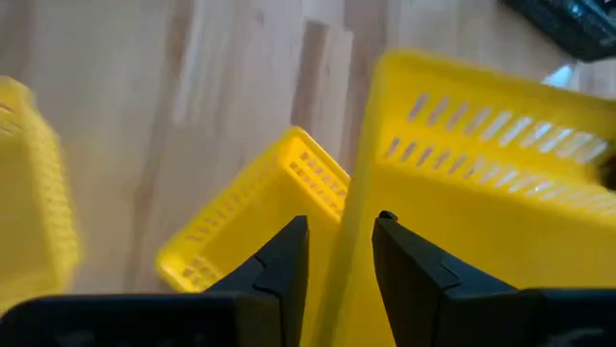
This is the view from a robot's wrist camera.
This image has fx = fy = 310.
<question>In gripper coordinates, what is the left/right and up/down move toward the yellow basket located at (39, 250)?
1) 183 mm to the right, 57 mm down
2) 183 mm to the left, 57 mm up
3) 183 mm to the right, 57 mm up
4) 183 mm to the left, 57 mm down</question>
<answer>4</answer>
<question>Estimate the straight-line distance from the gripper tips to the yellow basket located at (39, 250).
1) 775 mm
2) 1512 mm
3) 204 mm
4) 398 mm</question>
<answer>3</answer>
